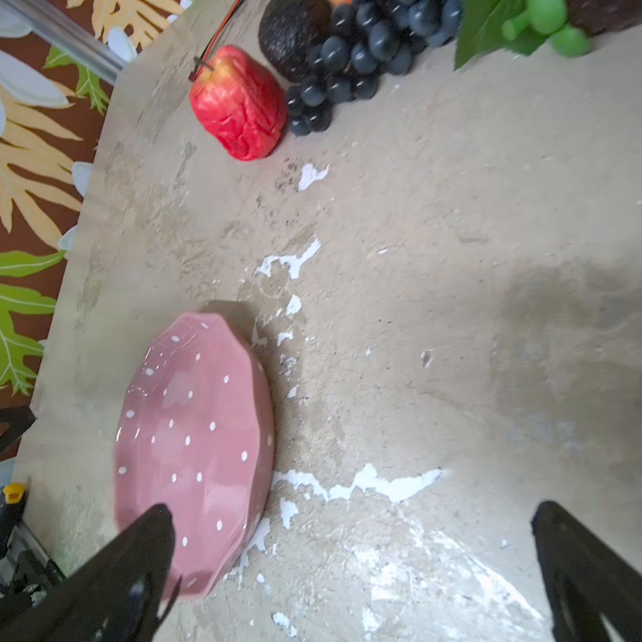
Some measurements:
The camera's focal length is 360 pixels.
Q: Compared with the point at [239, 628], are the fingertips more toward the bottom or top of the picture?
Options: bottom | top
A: top
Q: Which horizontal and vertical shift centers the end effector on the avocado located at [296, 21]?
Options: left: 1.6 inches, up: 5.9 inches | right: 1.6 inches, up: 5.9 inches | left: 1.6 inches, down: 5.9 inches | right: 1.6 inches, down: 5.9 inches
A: left: 1.6 inches, up: 5.9 inches
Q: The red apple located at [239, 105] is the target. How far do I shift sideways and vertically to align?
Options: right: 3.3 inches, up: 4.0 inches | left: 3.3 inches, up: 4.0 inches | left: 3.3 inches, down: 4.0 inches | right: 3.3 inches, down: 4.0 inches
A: left: 3.3 inches, up: 4.0 inches
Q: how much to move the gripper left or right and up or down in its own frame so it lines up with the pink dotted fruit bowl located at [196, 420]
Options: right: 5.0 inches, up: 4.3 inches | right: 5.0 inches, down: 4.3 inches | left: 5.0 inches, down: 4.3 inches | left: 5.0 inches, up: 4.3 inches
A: left: 5.0 inches, down: 4.3 inches
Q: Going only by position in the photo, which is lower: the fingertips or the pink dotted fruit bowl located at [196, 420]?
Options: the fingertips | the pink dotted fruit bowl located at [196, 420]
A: the fingertips
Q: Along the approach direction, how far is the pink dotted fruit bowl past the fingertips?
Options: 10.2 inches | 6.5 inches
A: 6.5 inches
